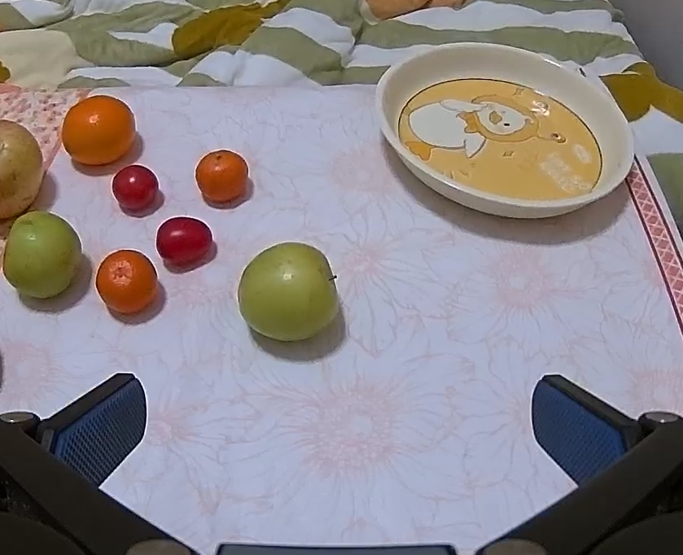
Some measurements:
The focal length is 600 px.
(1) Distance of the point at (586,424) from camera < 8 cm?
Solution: No.
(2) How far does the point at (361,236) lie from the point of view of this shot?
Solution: 39.3 cm.
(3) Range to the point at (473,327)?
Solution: 35.2 cm.
